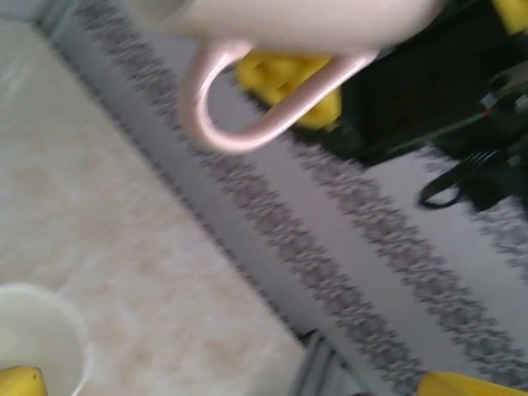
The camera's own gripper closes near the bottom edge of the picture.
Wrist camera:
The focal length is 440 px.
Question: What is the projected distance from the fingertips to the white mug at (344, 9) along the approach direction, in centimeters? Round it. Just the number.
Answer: 8

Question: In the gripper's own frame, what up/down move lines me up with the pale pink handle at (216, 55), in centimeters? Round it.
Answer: up 6

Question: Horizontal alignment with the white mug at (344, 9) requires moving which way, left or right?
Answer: right

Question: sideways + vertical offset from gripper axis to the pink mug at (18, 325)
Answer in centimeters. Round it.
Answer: left 14, down 11

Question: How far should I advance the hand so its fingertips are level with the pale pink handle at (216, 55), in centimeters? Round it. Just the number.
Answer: 7

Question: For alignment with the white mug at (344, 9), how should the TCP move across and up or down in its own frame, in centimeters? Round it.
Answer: right 3, up 7

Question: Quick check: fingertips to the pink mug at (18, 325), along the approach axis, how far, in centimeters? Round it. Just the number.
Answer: 16

